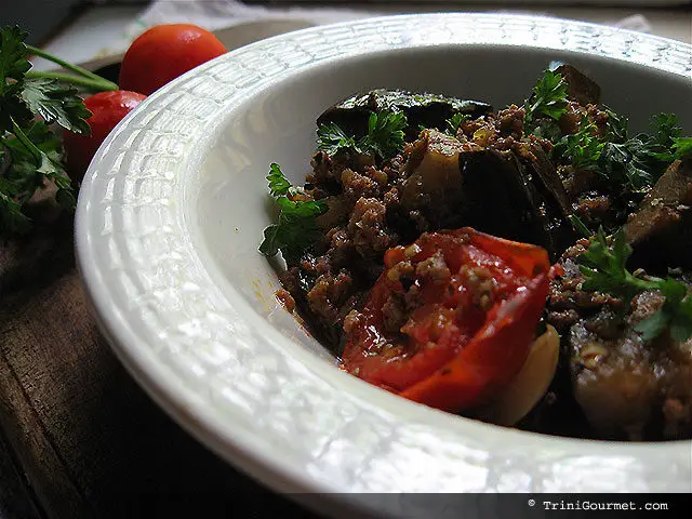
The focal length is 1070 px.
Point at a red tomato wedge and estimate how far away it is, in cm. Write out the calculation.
Location: (449, 318)
Opposite edges: (354, 374), (546, 257)
Size in the image = √((546 − 354)² + (374 − 257)²) = 225 px
Real size ≈ 5.6 cm
Depth = focal length × real size / size in the image = 1070 × 5.6 / 225 = 26.6 cm
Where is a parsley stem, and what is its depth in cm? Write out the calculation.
Location: (76, 80)
Opposite edges: (26, 72), (117, 87)
Size in the image = √((117 − 26)² + (87 − 72)²) = 92 px
Real size ≈ 3.7 cm
Depth = focal length × real size / size in the image = 1070 × 3.7 / 92 = 43.0 cm
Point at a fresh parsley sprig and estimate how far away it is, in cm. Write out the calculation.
Location: (290, 220)
Opposite edges: (278, 164), (293, 262)
Size in the image = √((293 − 278)² + (262 − 164)²) = 99 px
Real size ≈ 2.9 cm
Depth = focal length × real size / size in the image = 1070 × 2.9 / 99 = 31.3 cm
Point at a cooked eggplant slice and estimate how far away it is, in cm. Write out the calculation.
Location: (399, 102)
Opposite edges: (317, 119), (492, 108)
Size in the image = √((492 − 317)² + (119 − 108)²) = 175 px
Real size ≈ 5.5 cm
Depth = focal length × real size / size in the image = 1070 × 5.5 / 175 = 33.6 cm
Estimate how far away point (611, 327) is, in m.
0.27
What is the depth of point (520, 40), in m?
0.39
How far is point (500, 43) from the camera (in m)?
0.38
